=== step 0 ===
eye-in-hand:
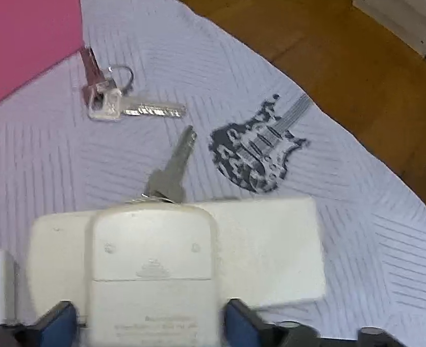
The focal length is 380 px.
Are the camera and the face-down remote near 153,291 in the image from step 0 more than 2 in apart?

yes

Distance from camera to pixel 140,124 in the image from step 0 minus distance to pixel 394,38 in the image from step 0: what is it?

-57.1 in

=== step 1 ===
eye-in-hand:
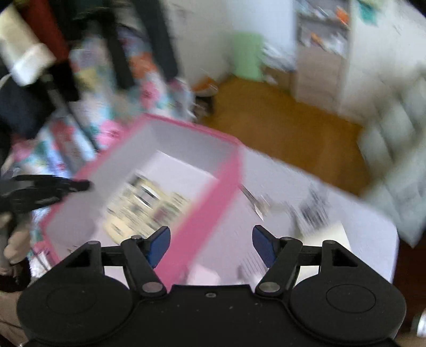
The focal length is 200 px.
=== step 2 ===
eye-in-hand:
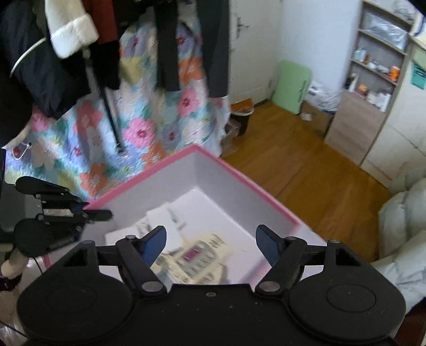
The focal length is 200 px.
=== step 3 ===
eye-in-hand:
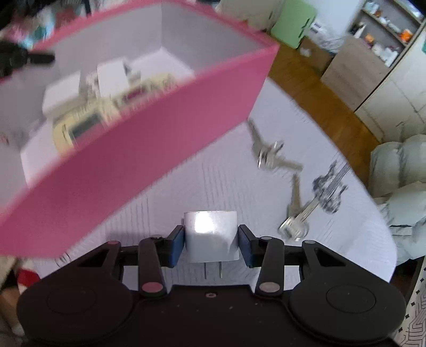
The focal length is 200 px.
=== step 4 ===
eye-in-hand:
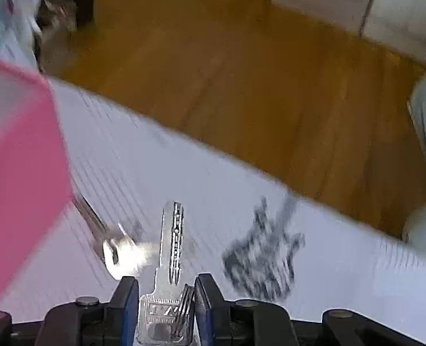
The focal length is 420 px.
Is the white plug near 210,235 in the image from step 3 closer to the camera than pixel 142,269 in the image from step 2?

no

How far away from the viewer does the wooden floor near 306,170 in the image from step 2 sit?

58.8 in

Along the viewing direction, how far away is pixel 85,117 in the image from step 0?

8.9 in

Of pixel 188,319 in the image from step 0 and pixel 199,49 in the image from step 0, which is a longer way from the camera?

pixel 199,49 in the image from step 0

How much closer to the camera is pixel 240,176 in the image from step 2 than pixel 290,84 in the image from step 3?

44.0 in

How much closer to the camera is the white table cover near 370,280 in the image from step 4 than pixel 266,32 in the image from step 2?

47.7 in

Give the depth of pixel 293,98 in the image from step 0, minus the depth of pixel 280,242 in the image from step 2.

6.4 in

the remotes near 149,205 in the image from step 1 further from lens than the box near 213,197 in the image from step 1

yes

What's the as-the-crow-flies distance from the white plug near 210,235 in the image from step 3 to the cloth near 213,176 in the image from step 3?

3.5 in

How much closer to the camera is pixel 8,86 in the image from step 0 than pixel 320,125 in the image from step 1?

51.9 in

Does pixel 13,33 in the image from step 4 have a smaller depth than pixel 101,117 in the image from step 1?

no

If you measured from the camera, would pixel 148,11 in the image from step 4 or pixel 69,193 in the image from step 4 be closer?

pixel 69,193 in the image from step 4

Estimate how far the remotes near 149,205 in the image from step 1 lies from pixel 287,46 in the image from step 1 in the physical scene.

86.8 in

